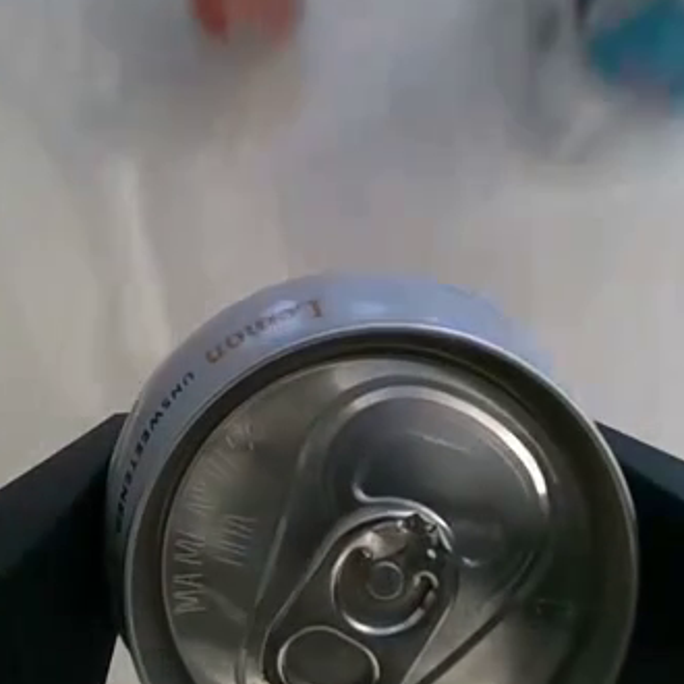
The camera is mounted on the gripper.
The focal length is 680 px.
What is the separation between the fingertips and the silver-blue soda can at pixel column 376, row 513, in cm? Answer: ~3.6 centimeters
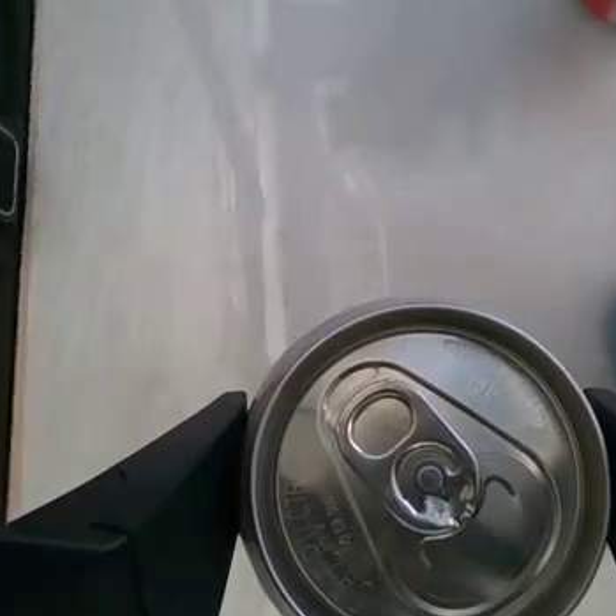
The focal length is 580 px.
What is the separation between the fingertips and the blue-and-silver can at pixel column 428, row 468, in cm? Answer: ~2.3 centimeters
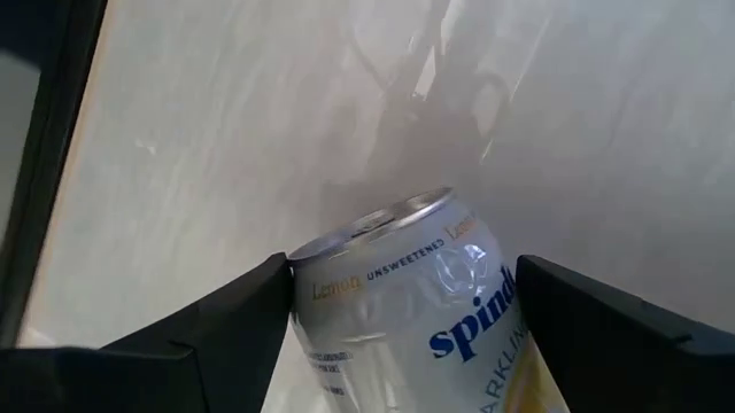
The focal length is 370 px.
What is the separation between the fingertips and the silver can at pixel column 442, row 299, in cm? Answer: ~2.3 centimeters
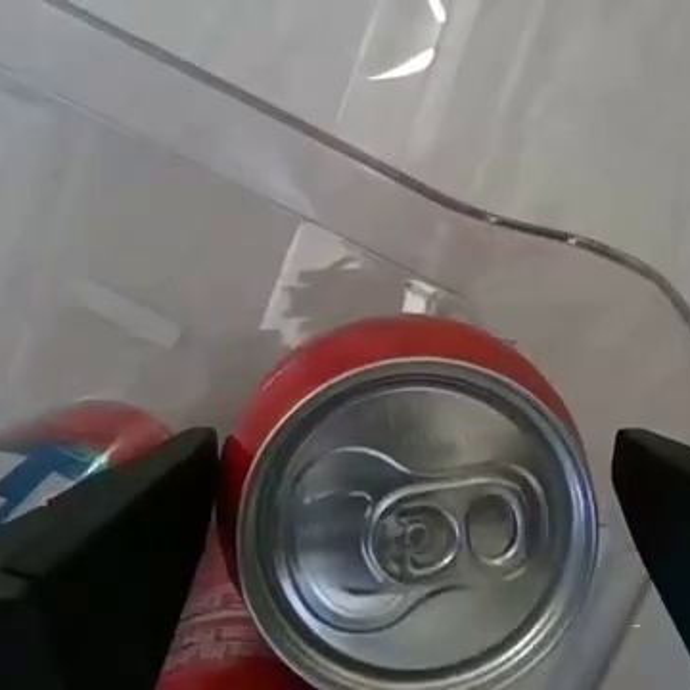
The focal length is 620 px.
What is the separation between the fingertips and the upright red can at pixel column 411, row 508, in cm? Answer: ~1.7 centimeters
